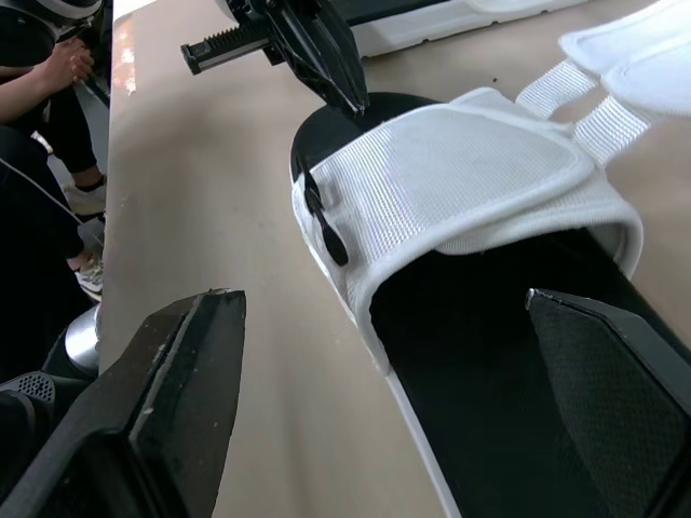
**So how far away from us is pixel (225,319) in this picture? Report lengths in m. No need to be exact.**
approximately 0.08 metres

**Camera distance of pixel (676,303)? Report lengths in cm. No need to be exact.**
approximately 15 centimetres

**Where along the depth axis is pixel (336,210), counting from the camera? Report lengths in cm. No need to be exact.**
approximately 15 centimetres

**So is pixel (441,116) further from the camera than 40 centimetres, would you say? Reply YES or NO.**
NO

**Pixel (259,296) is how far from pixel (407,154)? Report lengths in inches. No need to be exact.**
approximately 4 inches

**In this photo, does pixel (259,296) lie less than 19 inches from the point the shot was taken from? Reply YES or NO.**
YES

